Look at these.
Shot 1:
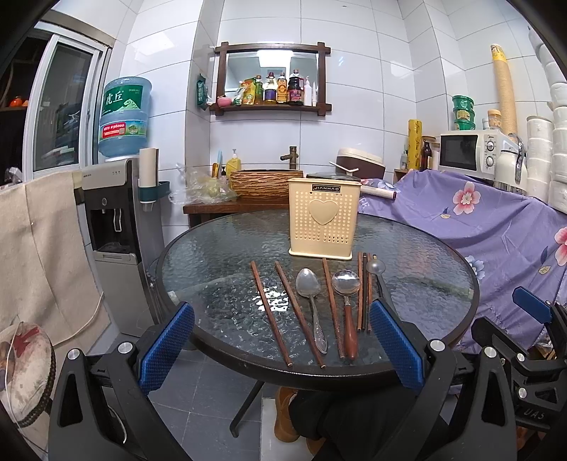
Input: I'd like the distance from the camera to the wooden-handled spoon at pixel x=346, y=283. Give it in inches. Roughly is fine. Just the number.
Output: 12
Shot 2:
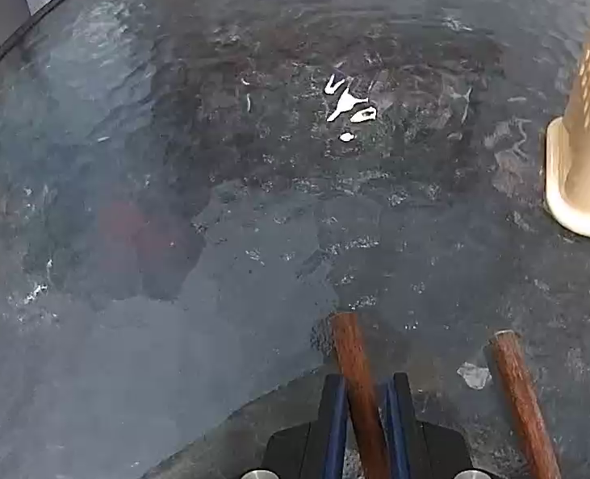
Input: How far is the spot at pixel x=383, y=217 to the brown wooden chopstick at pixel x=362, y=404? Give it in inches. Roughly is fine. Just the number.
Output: 3
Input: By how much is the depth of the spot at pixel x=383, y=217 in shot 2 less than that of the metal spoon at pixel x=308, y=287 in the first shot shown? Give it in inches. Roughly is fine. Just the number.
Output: 6
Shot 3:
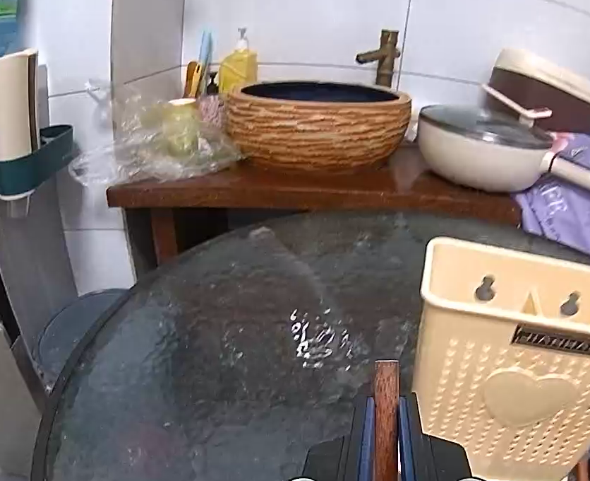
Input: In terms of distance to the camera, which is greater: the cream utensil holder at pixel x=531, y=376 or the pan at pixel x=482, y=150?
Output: pan
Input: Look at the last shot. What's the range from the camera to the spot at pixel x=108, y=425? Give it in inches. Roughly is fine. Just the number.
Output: 12
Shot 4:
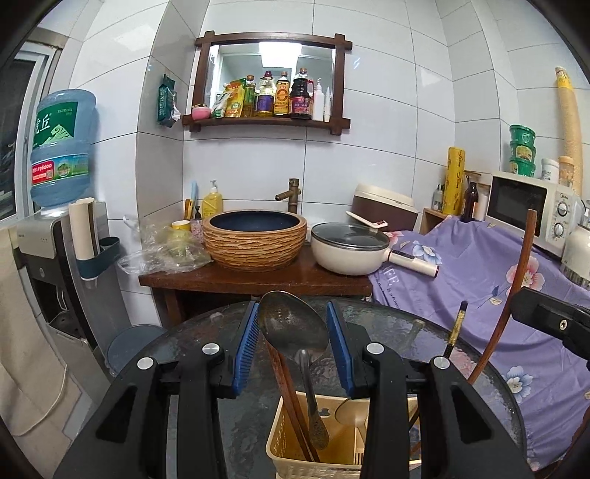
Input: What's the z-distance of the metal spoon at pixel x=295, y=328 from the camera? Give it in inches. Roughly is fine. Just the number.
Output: 5
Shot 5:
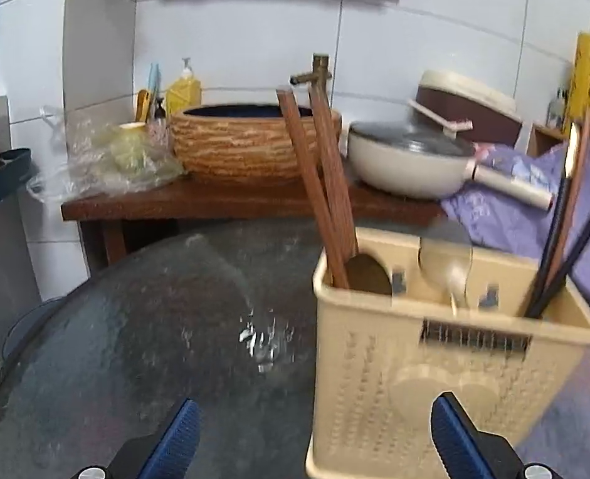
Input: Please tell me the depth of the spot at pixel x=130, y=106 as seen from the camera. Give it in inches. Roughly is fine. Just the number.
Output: 41
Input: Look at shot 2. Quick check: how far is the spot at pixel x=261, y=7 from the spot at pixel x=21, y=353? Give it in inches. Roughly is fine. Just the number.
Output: 9
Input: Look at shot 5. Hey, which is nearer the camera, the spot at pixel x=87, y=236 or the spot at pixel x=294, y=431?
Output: spot at pixel x=294, y=431
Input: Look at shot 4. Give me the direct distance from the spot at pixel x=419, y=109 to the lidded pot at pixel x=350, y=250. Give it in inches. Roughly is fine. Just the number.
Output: 38
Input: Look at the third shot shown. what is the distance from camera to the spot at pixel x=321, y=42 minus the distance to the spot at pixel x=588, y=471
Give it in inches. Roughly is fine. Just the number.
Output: 33
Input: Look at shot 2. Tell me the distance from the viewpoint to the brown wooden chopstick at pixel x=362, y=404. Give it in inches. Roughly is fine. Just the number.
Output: 5
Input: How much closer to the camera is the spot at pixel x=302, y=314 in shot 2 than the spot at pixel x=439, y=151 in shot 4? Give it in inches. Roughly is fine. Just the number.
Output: 34
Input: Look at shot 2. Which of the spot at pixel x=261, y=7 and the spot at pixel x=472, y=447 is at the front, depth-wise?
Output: spot at pixel x=472, y=447
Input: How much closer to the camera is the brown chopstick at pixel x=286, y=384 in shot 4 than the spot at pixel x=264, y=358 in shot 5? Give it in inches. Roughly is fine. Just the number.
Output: 7
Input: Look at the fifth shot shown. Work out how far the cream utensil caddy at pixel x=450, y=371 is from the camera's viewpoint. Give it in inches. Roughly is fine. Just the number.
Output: 6
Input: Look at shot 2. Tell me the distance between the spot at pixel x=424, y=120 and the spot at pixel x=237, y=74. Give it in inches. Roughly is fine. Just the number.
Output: 4
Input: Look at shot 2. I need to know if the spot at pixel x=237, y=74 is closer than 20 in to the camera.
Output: yes
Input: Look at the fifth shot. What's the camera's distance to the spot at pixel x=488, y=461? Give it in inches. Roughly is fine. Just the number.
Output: 3
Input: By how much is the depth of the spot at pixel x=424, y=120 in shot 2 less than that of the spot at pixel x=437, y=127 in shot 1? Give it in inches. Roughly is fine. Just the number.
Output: 33
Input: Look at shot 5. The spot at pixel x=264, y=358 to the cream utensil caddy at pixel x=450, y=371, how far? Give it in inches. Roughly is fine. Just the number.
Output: 8
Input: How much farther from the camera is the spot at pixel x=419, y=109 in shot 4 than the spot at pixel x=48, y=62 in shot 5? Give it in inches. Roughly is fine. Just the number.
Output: 12
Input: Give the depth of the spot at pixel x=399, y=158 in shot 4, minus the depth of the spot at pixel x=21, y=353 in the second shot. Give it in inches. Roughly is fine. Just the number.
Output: 35
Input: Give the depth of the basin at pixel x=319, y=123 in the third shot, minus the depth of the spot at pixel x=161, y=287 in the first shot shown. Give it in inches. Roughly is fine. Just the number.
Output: 16
